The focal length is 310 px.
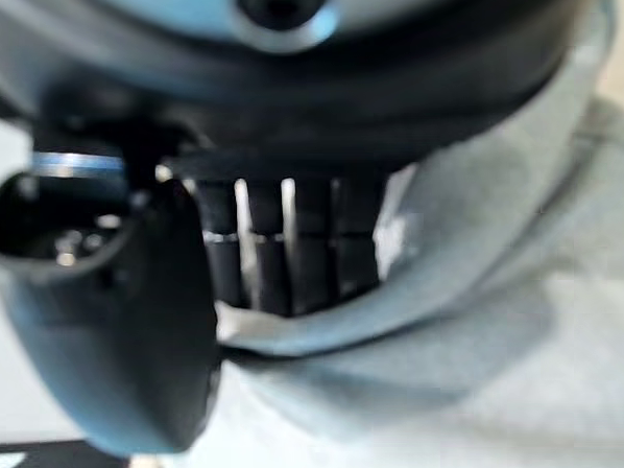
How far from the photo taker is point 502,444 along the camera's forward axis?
0.091m

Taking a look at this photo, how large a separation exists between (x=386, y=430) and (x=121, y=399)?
0.074 metres

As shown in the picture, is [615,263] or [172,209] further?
[615,263]

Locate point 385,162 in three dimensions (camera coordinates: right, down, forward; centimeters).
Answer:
(1.8, -1.7, 7.7)

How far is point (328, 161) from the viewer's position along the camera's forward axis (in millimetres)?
74

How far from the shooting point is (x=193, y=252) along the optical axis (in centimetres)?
6.7

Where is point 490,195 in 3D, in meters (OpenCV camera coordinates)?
(0.050, -0.011, 0.090)

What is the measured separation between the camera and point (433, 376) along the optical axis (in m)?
0.096

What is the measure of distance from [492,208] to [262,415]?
0.300 feet

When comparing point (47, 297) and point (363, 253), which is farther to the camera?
point (363, 253)

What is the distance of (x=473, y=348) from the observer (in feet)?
0.314

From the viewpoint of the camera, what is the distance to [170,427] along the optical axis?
0.219 feet

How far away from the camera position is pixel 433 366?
0.097 m

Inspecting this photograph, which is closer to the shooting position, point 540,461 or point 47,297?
point 47,297

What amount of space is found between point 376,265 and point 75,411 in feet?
0.266

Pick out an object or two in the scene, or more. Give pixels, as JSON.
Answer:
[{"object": "bunched cloth", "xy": [475, 325]}]

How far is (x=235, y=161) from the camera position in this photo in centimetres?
7.2

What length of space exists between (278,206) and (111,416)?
0.071m
